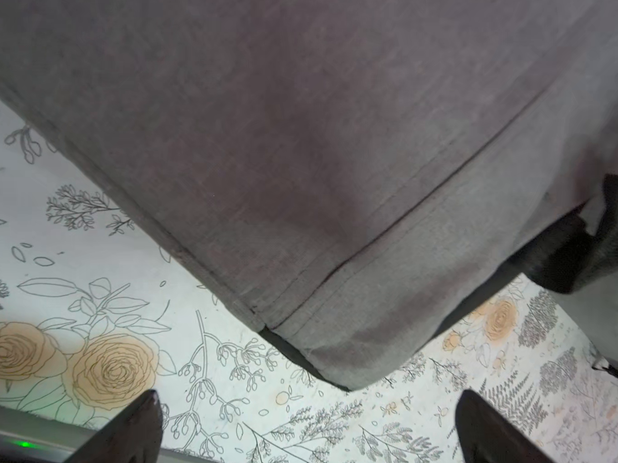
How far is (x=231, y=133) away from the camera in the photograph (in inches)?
4.23

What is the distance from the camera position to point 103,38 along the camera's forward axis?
0.094 meters

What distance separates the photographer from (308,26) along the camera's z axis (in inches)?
4.02

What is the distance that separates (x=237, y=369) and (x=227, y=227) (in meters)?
0.100

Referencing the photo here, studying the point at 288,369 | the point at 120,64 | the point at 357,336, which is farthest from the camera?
the point at 288,369

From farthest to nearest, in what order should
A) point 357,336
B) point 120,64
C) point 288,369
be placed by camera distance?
point 288,369
point 357,336
point 120,64

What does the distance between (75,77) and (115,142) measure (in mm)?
20

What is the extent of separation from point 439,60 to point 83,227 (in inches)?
6.25

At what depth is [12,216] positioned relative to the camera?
0.411ft

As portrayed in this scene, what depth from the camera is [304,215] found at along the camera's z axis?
0.117m

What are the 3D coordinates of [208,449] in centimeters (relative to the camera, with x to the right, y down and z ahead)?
(-5.8, 11.9, 18.5)

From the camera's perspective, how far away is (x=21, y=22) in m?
0.089

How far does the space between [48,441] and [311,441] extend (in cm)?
14.5

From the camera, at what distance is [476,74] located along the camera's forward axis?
0.113 meters

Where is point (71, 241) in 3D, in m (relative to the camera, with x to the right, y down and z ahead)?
(-0.102, 0.004, 0.135)

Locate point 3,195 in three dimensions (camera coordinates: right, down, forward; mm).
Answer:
(-119, -13, 123)

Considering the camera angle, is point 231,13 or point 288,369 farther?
point 288,369

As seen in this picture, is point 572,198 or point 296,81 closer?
point 296,81

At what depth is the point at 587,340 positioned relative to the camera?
1.054 feet

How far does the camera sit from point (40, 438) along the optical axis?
0.149 meters

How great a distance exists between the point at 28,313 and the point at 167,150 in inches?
3.85

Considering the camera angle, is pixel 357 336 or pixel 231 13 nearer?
pixel 231 13

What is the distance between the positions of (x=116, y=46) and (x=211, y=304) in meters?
0.114
